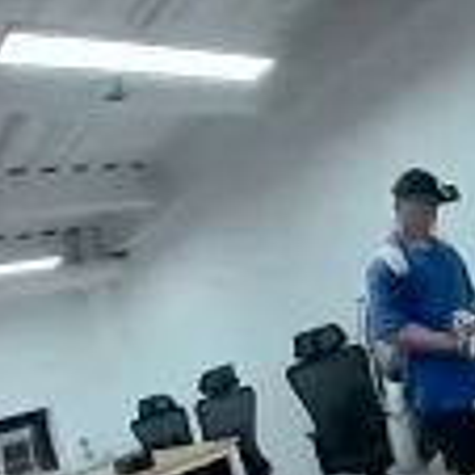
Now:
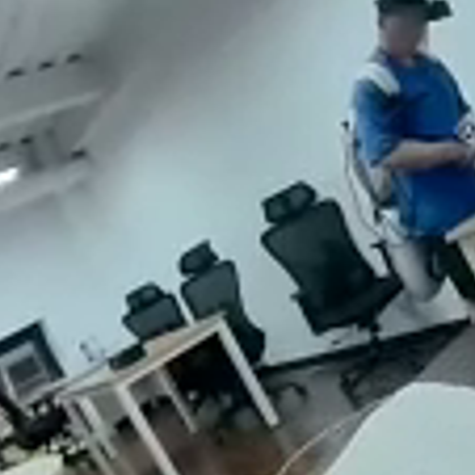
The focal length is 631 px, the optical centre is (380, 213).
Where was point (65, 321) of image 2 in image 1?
[71, 414]
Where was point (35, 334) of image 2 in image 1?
[38, 420]
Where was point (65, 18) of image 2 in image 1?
[136, 130]
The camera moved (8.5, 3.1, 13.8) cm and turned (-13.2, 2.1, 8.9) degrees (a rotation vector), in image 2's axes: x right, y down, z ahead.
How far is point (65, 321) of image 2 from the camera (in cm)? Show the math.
In image 1: (71, 414)
Lens distortion: too large to triangulate
Estimated depth ~ 530.9 cm
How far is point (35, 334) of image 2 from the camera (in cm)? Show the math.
In image 1: (38, 420)
Lens distortion: too large to triangulate
Estimated depth ~ 527.3 cm
